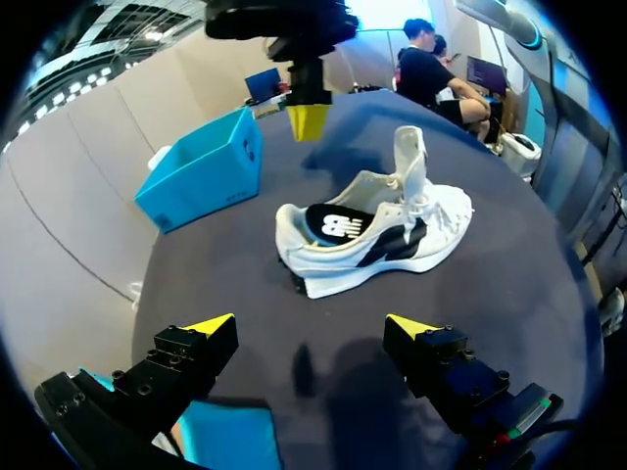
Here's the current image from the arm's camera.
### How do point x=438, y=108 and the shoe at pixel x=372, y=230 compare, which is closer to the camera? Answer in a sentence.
Of point x=438, y=108 and the shoe at pixel x=372, y=230, the camera is closer to the shoe at pixel x=372, y=230.

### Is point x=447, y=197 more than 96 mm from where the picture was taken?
yep

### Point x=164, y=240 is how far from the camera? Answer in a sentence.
Point x=164, y=240 has a depth from the camera of 456 mm.

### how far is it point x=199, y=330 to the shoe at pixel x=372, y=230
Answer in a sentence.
The real-world distance between point x=199, y=330 and the shoe at pixel x=372, y=230 is approximately 177 mm.

